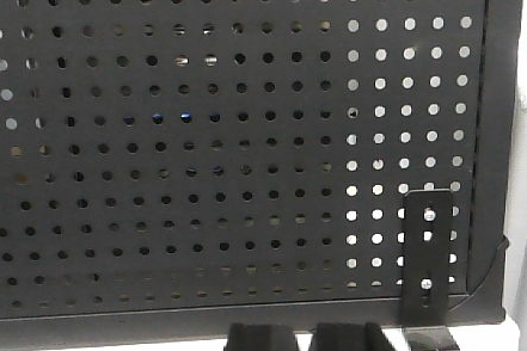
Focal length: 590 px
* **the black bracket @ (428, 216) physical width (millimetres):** 28
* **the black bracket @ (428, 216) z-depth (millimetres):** 363
